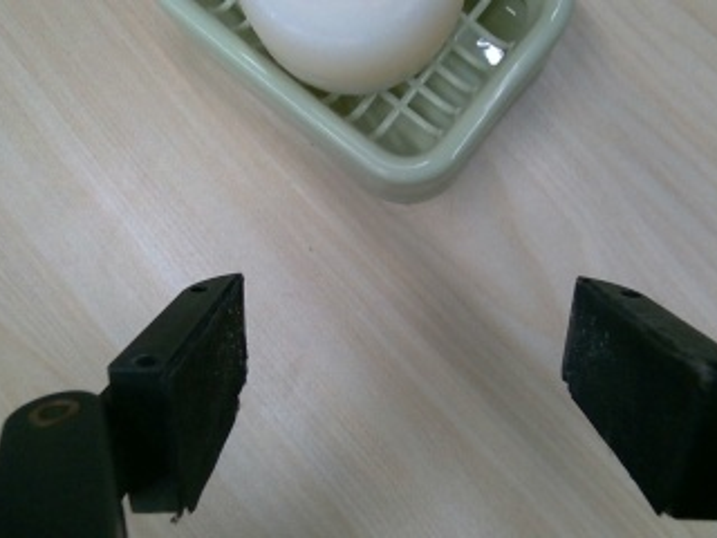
Query: Where along the depth axis is the soap bar at <350, 39>, counting from the camera? Reply in plain English.
Result: Roughly 5.0 inches.
Query: Where along the depth axis is the soap dish at <404, 169>, counting from the camera? Reply in plain English.
Result: Roughly 5.7 inches.
Query: Where along the depth axis is point <709, 299>, counting from the camera? Reply in plain English.
Result: Roughly 6.7 inches.
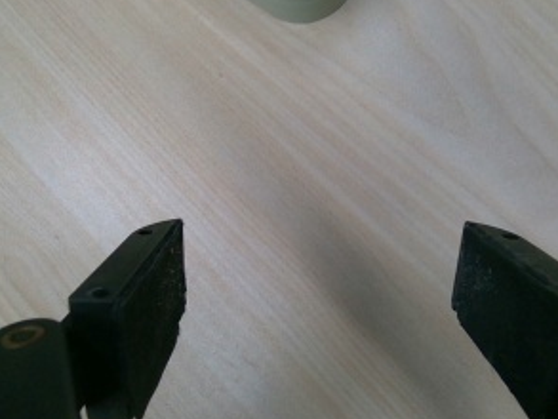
Query: Where along the depth axis is point <456, 195>, counting from the camera? Reply in plain English.
Result: Roughly 5.9 inches.
Query: Where along the depth axis is point <246, 313>, counting from the camera? Reply in plain English.
Result: Roughly 6.2 inches.
Query: Where along the depth axis is point <557, 379>, counting from the camera? Reply in plain English.
Result: Roughly 2.6 inches.
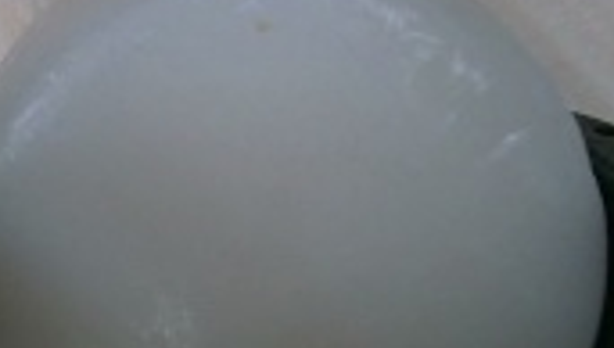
Query: Where along the depth axis is the white ball at <274, 242>, counting from the camera? Reply in plain English.
Result: Roughly 2.9 inches.
Query: Where along the depth axis is point <561, 213>, counting from the camera? Reply in plain English.
Result: Roughly 3.2 inches.
Query: Where along the depth axis is point <145, 127>, counting from the camera? Reply in plain English.
Result: Roughly 2.8 inches.
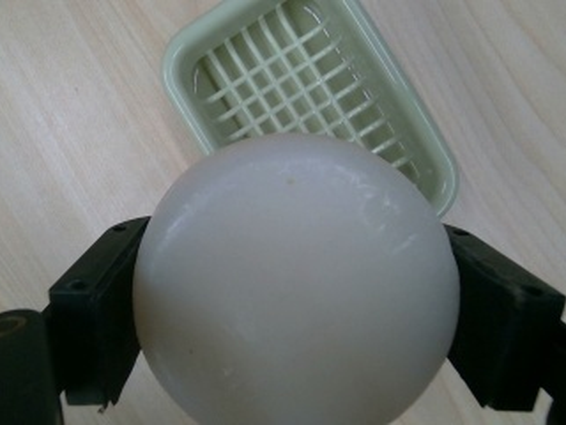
Query: Where along the depth axis is the smooth white ball at <296, 273>, counting from the camera? Reply in plain English.
Result: Roughly 2.8 inches.
Query: Where along the depth axis is the pale green slotted tray at <313, 87>, counting from the camera? Reply in plain English.
Result: Roughly 6.8 inches.
Query: Where along the depth axis is point <306, 75>, counting from the camera? Reply in plain English.
Result: Roughly 6.7 inches.
